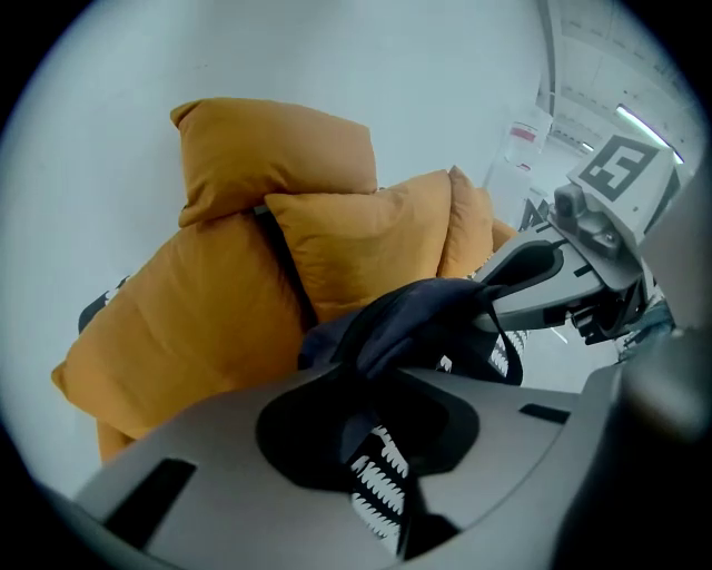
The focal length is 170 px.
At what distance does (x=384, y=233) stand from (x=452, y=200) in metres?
0.360

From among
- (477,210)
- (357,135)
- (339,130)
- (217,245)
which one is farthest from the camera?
(477,210)

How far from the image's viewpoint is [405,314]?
0.106m

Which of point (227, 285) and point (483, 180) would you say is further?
point (483, 180)

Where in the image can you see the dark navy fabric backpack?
(412, 316)

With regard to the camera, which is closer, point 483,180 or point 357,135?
point 357,135

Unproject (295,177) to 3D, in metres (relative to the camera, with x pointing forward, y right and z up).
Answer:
(0.195, -0.082, 0.140)

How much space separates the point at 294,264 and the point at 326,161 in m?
0.171

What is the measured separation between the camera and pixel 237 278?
205mm

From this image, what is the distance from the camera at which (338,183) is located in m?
0.247

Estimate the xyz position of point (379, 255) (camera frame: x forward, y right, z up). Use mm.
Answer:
(287, 40, 47)

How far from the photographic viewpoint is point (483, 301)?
4.32 inches

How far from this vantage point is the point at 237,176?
149mm

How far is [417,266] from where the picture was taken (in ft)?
1.314

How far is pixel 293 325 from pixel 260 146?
276 mm

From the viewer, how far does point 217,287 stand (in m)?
0.188

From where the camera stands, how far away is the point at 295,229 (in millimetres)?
213

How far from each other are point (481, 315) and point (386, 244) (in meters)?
0.197
